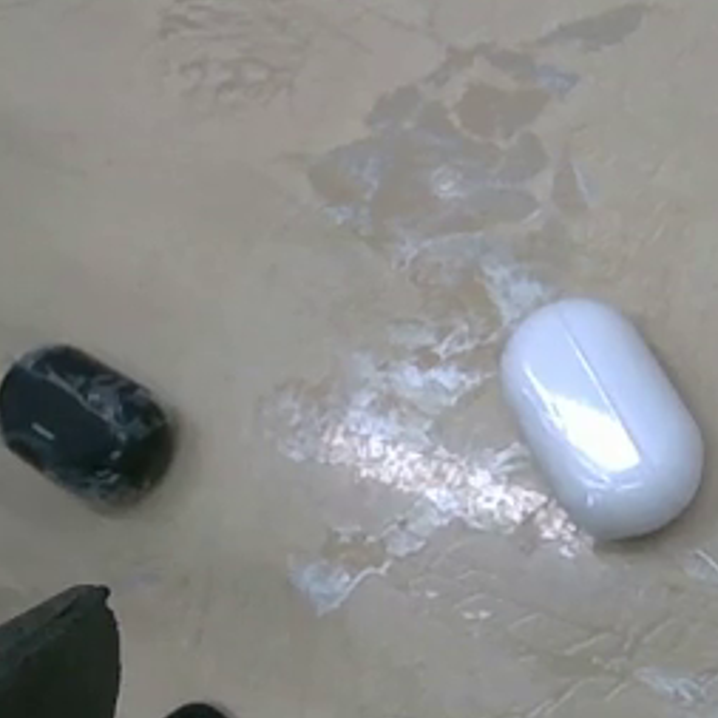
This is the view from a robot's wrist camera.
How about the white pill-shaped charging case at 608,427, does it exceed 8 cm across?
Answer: No
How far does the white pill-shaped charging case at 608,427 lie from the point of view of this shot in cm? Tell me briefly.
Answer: Roughly 27.5 cm.
